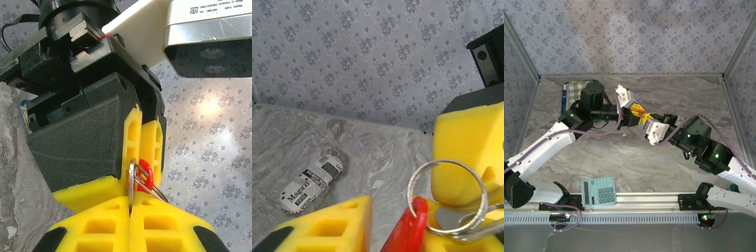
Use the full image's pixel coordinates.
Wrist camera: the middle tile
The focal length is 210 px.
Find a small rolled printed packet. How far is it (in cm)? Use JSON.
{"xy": [312, 181], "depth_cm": 45.4}
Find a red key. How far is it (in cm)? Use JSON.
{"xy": [403, 233], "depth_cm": 6.2}
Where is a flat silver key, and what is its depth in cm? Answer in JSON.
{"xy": [485, 217], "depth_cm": 6.8}
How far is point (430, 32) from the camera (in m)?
0.578
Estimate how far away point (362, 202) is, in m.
0.081
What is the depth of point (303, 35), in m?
0.622
